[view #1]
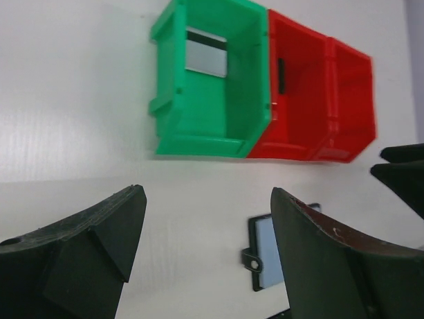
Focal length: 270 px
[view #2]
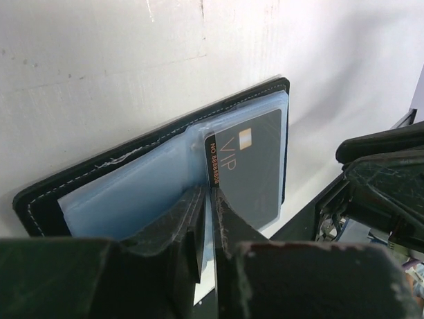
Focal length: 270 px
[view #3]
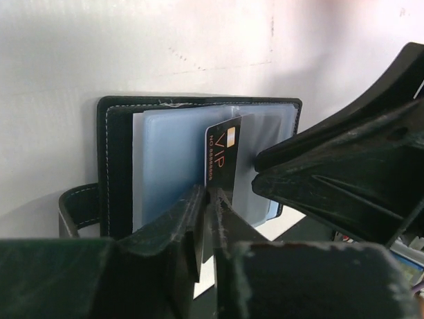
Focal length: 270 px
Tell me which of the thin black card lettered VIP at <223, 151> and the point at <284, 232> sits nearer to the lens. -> the thin black card lettered VIP at <223, 151>
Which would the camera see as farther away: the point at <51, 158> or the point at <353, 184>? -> the point at <353, 184>
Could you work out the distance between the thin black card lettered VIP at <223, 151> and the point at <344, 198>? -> approx. 7.4 centimeters
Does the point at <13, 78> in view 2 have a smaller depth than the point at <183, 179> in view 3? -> yes
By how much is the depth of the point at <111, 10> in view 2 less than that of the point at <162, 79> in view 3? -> 4.0 centimeters
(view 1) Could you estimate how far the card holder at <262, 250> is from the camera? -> approx. 38.6 centimeters
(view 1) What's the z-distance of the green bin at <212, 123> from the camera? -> approx. 36.1 centimeters
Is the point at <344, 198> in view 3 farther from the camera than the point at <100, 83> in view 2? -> yes
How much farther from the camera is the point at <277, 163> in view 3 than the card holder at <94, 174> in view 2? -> 7.8 centimeters
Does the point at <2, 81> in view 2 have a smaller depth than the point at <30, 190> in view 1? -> yes
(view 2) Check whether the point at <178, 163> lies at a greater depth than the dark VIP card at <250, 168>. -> no
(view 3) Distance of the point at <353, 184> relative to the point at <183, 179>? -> approx. 9.2 centimeters
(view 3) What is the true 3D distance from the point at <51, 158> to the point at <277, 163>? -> approx. 13.1 centimeters
